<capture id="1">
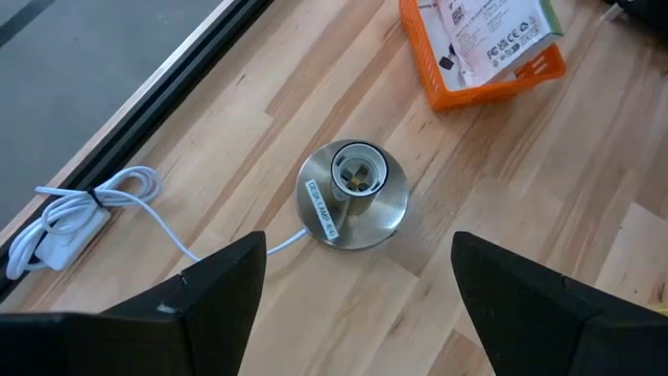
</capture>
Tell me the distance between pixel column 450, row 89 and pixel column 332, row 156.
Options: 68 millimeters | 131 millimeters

131 millimeters

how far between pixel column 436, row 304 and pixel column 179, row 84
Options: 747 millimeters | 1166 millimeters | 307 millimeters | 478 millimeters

307 millimeters

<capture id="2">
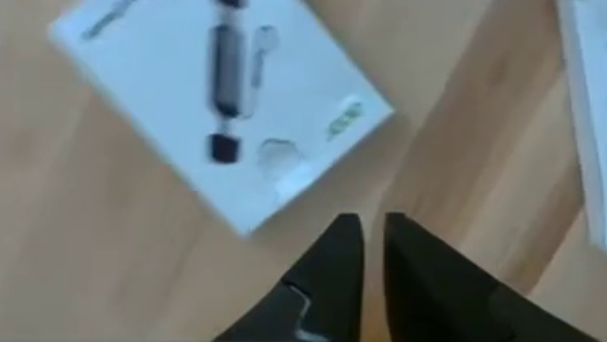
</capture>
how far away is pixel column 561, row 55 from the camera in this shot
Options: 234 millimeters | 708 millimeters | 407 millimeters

234 millimeters

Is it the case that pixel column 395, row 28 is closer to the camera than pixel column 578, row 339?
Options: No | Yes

No

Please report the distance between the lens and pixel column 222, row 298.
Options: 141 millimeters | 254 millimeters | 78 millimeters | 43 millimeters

254 millimeters

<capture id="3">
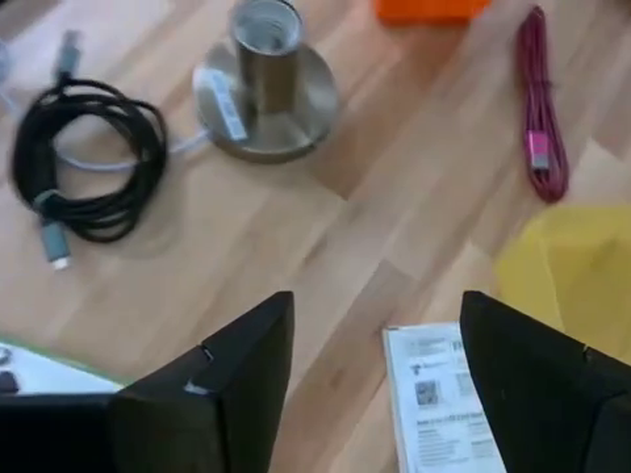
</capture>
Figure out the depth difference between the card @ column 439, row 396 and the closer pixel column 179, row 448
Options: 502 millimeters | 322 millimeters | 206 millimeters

206 millimeters

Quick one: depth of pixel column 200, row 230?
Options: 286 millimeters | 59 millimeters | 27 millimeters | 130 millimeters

286 millimeters

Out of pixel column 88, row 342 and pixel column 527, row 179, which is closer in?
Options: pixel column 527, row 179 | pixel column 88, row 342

pixel column 88, row 342

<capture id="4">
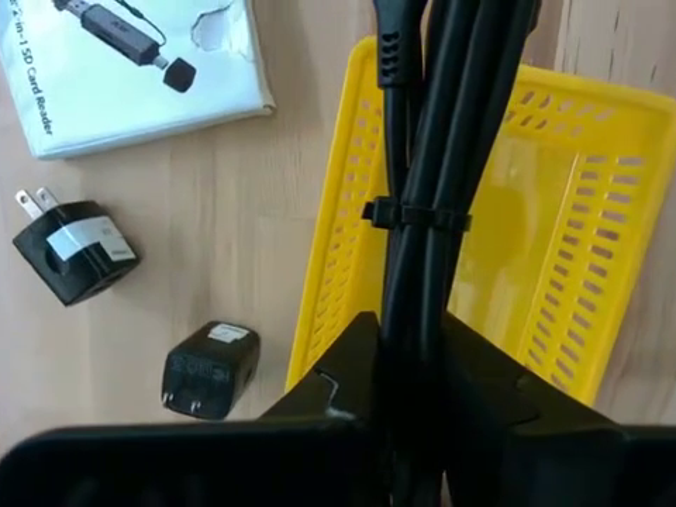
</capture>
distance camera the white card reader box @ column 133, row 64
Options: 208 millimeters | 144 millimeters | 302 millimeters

208 millimeters

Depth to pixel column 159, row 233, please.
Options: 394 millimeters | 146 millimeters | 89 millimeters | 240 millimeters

240 millimeters

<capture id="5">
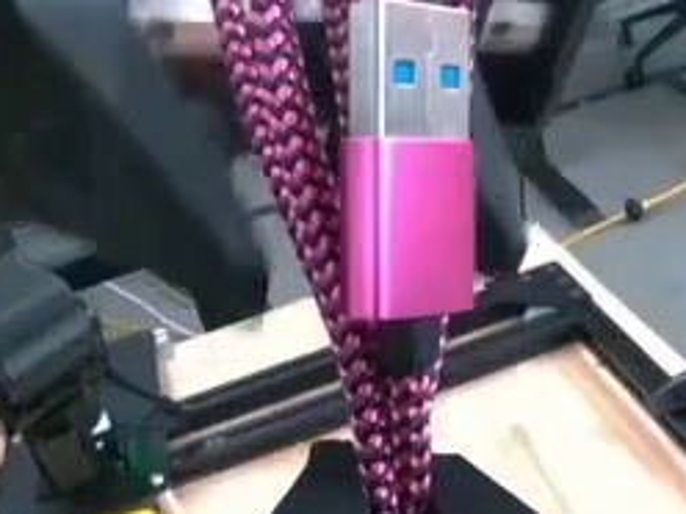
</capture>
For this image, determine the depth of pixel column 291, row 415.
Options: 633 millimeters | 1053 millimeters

633 millimeters

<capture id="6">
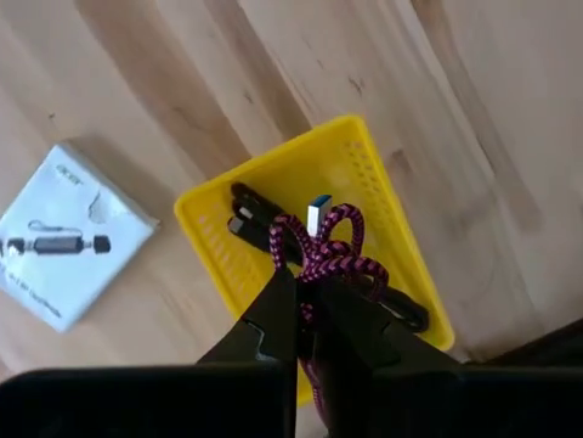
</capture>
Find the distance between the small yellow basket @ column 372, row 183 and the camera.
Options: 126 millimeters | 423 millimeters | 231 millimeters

231 millimeters

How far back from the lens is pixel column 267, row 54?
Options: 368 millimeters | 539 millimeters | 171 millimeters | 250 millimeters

250 millimeters

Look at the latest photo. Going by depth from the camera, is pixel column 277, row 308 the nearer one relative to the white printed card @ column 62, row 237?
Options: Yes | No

Yes

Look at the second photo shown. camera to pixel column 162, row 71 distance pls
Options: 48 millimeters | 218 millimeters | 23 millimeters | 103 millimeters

218 millimeters

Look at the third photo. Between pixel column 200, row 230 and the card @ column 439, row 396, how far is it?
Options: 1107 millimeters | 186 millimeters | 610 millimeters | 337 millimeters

186 millimeters

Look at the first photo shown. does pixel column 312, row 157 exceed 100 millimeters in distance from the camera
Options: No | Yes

Yes

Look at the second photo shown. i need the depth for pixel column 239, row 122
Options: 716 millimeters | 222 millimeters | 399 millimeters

222 millimeters

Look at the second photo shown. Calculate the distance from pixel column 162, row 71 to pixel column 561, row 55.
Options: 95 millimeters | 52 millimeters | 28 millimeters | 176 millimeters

176 millimeters

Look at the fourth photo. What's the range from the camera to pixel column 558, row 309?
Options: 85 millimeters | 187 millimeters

187 millimeters

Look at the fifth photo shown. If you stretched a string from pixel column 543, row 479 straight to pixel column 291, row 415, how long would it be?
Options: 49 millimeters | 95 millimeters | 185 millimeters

185 millimeters

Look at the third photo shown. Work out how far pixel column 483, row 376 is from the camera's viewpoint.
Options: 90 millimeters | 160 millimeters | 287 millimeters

90 millimeters

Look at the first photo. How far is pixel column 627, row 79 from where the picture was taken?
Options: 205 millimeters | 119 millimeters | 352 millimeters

352 millimeters

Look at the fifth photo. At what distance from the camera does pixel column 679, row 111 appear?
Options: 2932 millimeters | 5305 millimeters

2932 millimeters

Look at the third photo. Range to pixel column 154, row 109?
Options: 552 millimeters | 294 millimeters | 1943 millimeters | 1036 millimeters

294 millimeters

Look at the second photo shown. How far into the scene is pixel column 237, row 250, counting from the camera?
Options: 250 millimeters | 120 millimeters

250 millimeters

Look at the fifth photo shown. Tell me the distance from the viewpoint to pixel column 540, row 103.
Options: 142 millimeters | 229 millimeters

229 millimeters

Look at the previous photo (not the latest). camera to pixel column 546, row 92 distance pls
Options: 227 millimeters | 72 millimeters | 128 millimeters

227 millimeters

